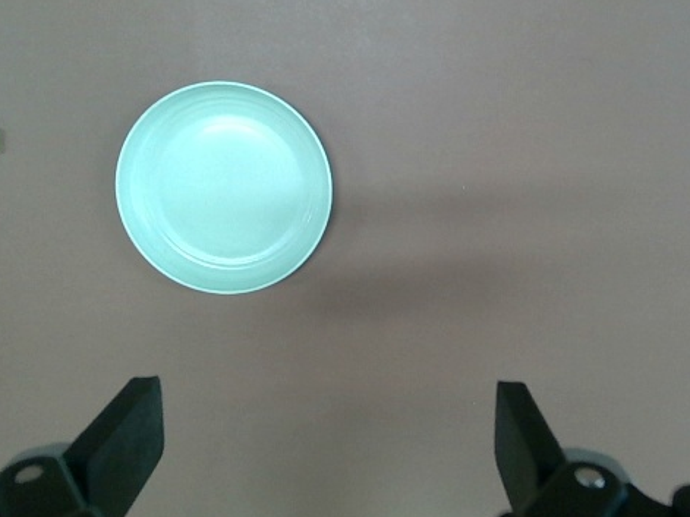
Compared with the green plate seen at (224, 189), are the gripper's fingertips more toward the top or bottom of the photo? Bottom
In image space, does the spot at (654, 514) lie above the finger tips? No
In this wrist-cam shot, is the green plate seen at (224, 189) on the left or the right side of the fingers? Left
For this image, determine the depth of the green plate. ~544 millimetres
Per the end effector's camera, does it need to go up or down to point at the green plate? Up
